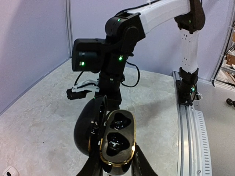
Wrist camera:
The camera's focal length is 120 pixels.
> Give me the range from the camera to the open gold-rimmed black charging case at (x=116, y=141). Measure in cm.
7.7 cm, roughly.
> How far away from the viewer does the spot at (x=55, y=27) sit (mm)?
I'd say 663 mm.
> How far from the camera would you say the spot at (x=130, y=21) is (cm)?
Around 22.5 cm.
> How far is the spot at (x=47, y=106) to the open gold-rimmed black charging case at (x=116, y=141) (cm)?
Approximately 48.2 cm.
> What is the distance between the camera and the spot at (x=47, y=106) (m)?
Close to 0.463 m.
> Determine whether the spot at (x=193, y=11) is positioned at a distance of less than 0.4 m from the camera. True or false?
True
